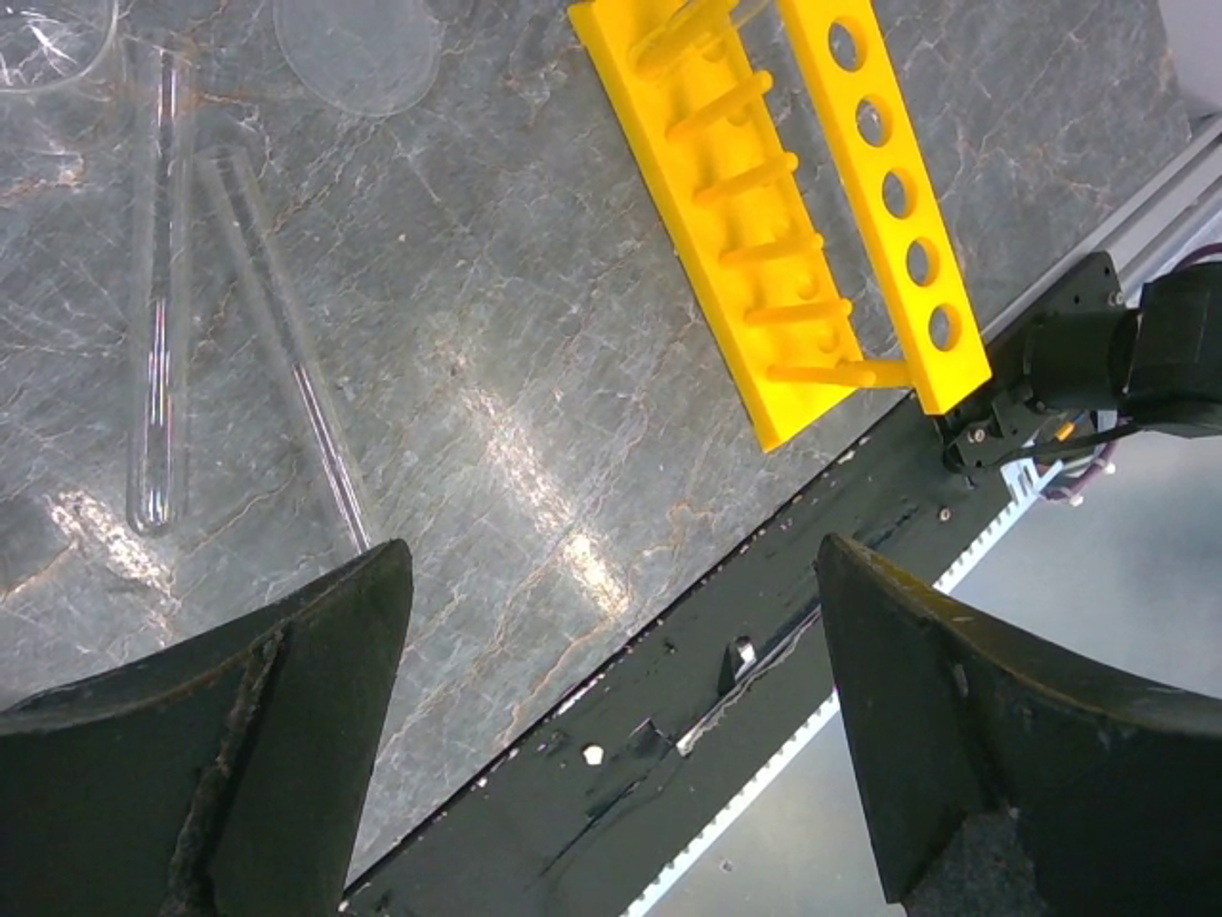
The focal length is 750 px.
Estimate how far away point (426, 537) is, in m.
0.33
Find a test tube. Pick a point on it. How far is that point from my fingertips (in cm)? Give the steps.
Where the fingertips would meet: at (613, 555), depth ≈ 14.9 cm
Test tube: at (226, 172), depth ≈ 28.3 cm
Ahead = object depth − fingertip depth = 28.3 − 14.9 = 13.4 cm
Right of the fingertips ≈ -14.9 cm
Down from the fingertips ≈ -12.9 cm
Total distance = √(ahead² + right² + down²) = √(13.4² + (-14.9)² + (-12.9)²) = 23.8 cm
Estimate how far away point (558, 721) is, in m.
0.36
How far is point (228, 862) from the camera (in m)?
0.08
